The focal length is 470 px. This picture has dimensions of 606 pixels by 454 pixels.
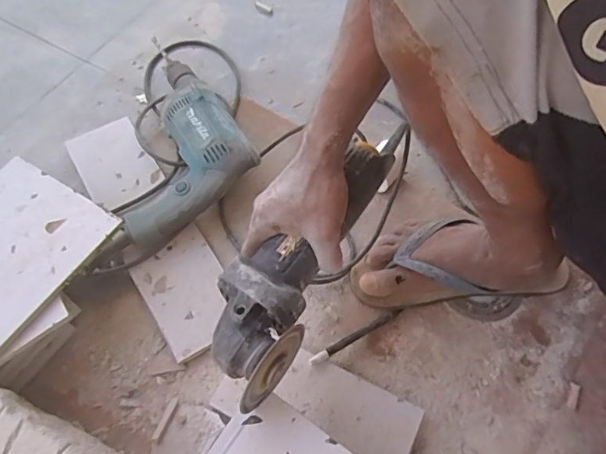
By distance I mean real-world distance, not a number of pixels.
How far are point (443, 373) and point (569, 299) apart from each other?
18.2cm

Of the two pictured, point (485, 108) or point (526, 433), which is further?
point (526, 433)

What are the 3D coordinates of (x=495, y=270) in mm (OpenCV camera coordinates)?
(211, 47, 524)

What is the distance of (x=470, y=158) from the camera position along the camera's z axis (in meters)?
0.314

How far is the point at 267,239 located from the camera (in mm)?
443

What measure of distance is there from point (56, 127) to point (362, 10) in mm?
538

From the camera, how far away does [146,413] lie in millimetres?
515

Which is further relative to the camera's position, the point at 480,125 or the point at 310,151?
the point at 310,151

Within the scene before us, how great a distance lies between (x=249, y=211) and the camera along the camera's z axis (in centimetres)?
64.2

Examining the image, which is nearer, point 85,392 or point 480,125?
point 480,125

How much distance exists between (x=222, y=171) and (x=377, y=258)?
22.2 centimetres

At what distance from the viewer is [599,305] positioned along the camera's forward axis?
0.564 m

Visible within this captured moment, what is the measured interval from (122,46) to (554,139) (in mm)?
758

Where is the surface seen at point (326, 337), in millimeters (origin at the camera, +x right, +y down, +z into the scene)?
(27, 130, 559)

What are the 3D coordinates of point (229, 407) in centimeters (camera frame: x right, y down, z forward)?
(-7.9, 19.5, 50.8)

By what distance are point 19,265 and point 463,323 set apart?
1.662 feet

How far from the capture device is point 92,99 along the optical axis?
756 millimetres

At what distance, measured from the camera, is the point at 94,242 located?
20.14 inches

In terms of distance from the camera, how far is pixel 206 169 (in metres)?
0.600

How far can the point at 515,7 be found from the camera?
0.709 feet

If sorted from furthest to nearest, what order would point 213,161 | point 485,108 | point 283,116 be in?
point 283,116, point 213,161, point 485,108

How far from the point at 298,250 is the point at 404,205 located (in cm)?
26.5

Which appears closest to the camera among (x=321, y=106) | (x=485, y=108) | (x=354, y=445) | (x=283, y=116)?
(x=485, y=108)
